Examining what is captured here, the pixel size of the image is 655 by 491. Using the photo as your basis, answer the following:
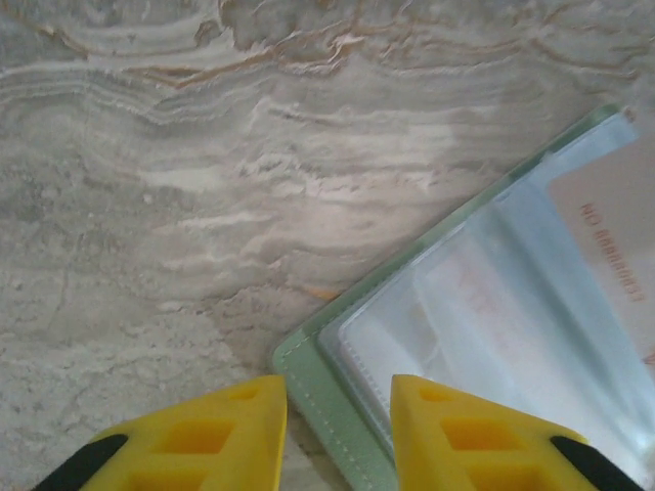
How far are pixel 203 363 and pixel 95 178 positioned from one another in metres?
0.06

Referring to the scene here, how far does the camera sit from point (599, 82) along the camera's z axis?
163 millimetres

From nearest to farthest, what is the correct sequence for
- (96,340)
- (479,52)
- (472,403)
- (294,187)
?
(472,403) → (96,340) → (294,187) → (479,52)

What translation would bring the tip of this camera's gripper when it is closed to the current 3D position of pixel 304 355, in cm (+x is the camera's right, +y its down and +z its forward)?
(-0.9, -0.4, 2.1)

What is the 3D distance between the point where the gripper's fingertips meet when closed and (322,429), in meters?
0.02

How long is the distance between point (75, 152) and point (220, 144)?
39mm

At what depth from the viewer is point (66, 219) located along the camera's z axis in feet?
0.34

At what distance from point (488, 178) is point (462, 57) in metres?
0.05

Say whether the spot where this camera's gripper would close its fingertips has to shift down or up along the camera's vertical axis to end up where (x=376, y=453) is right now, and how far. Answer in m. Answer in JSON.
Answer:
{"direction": "down", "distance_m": 0.023}

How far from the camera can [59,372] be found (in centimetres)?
9.9

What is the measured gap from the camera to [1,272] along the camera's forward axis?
0.326 feet

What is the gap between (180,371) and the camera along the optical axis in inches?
4.14

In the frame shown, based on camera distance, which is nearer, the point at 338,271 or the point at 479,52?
the point at 338,271

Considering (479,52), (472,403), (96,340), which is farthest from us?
(479,52)

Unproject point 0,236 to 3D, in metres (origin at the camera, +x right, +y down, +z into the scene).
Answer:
(-0.084, -0.002, 0.101)

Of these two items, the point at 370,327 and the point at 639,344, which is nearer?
the point at 370,327

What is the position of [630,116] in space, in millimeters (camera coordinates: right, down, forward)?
(123, -53, 163)

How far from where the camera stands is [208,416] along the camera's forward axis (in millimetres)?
70

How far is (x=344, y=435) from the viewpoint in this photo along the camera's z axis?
0.11 m

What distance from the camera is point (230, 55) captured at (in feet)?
0.41

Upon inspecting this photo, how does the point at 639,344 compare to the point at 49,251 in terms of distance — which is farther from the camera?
the point at 639,344

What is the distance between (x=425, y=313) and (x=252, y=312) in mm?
52

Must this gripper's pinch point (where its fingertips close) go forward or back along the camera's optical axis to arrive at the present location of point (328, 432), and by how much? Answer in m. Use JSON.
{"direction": "forward", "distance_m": 0.018}

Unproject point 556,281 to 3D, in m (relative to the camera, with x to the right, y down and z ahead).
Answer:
(0.077, 0.012, 0.136)

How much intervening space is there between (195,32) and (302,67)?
0.03 meters

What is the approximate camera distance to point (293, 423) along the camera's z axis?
11.0 cm
